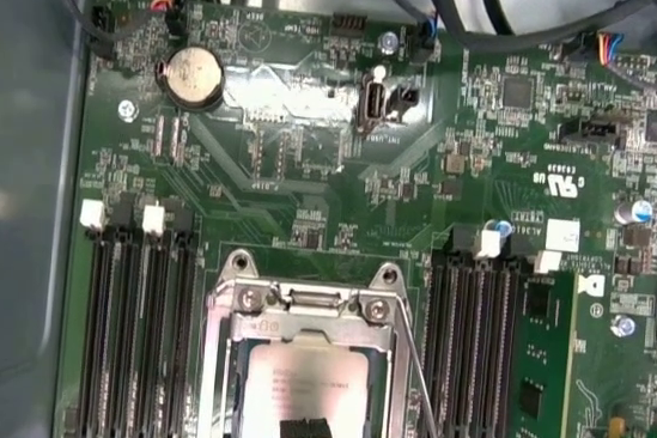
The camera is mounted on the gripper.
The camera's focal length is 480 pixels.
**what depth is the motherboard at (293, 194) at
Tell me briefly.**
It's roughly 0.177 meters from the lens.

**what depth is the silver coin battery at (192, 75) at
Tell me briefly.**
It's roughly 0.170 meters from the lens.

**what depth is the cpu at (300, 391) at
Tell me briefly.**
It's roughly 0.168 meters from the lens.

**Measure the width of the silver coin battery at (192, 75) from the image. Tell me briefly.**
The silver coin battery at (192, 75): about 0.024 meters.

